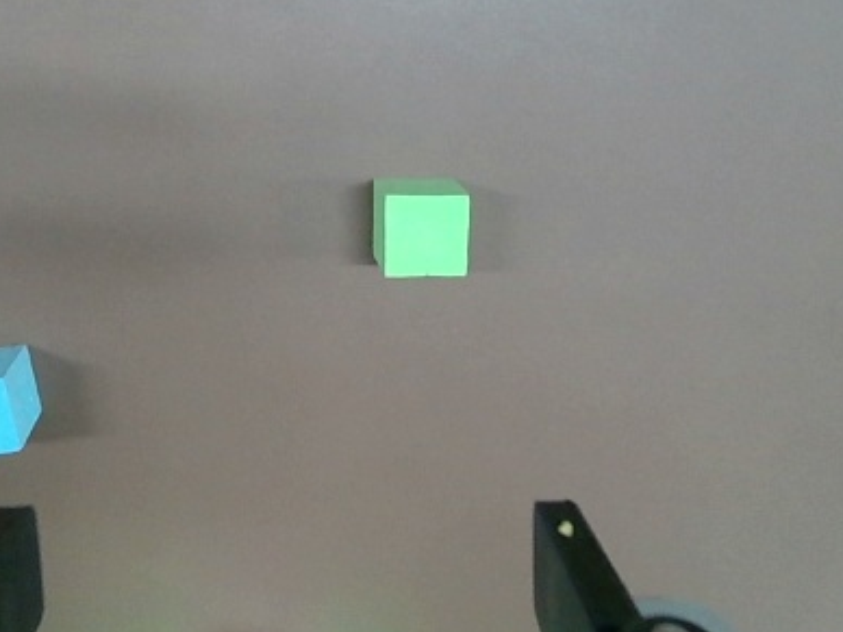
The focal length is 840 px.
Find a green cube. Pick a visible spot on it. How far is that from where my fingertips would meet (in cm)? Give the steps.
Where the fingertips would meet: pixel (288, 513), depth ≈ 16.4 cm
Green cube: pixel (418, 213), depth ≈ 58.1 cm
Ahead = object depth − fingertip depth = 58.1 − 16.4 = 41.7 cm
Right of the fingertips ≈ 6.2 cm
Down from the fingertips ≈ -5.5 cm
Distance = √(ahead² + right² + down²) = √(41.7² + 6.2² + (-5.5)²) = 42.5 cm
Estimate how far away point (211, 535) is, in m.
0.698
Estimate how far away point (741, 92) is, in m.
0.633
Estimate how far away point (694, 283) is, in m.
0.668
